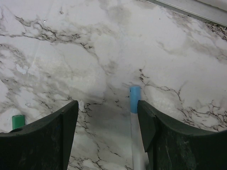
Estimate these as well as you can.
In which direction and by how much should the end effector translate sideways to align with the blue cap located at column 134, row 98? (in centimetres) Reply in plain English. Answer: I'd say 3.1 cm to the right.
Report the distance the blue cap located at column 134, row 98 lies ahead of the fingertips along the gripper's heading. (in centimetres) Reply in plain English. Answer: About 1.0 cm.
